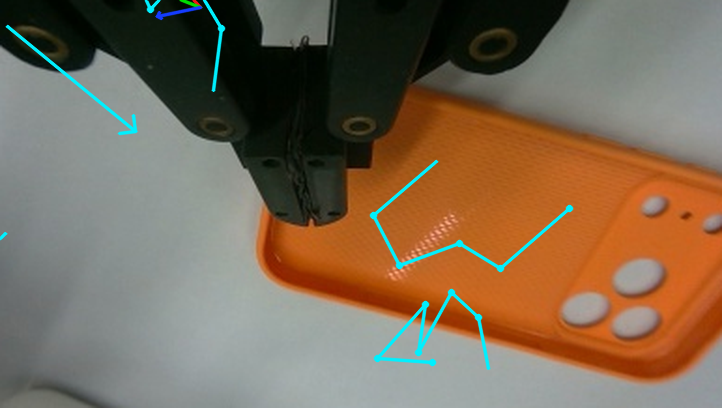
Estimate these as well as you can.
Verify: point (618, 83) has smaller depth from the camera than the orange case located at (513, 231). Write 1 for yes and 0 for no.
1
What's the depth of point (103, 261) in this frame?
Its depth is about 6.0 inches.
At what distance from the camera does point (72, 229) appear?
5.7 inches or so.
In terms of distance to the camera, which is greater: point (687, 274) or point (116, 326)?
Point (116, 326), I'd say.
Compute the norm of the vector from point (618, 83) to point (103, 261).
approx 7.2 inches
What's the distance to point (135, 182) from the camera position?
5.4 inches.
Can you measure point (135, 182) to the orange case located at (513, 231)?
Best guess: 5.0 inches.
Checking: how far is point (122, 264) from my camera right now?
Roughly 6.0 inches.
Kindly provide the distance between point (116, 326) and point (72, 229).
1.9 inches
